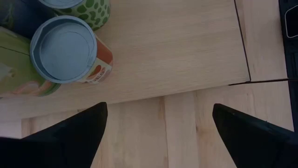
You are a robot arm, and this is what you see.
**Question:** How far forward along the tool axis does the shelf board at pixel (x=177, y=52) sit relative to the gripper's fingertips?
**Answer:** 4.1 in along the approach axis.

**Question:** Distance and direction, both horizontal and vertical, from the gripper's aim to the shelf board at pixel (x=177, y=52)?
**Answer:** Go 1.0 in to the right and 1.1 in up.

